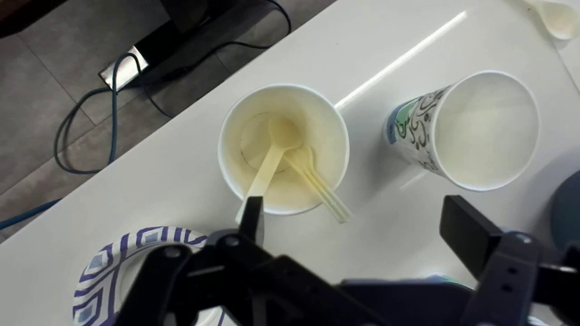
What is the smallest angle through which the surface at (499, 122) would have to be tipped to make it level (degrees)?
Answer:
82
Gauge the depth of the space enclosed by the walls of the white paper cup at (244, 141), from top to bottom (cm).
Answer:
11
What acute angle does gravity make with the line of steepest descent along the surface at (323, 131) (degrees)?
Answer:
7
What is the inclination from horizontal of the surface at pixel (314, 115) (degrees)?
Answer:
83
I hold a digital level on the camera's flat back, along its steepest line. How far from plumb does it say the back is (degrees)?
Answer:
79
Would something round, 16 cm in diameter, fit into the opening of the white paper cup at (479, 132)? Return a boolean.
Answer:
False
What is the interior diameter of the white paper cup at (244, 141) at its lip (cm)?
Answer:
8
